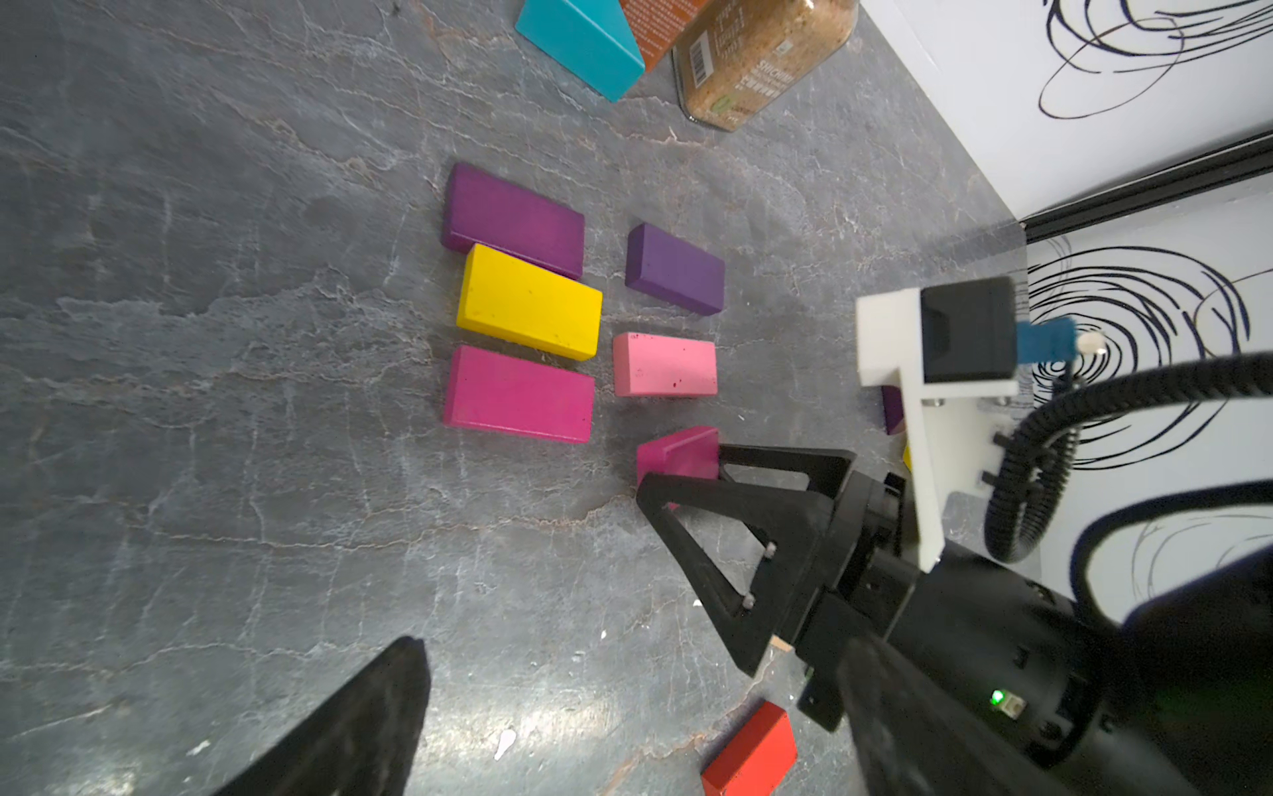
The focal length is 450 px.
the yellow brick at (524, 305) real width (millimetres): 33
more remote of the purple brick at (501, 217) and the pink brick at (660, 366): pink brick
the yellow brick at (524, 305) depth (from camera) (millimetres): 188
the pink brick at (660, 366) width estimate (millimetres): 29
measured distance the yellow brick at (524, 305) to the purple brick at (501, 217) (millimetres): 35
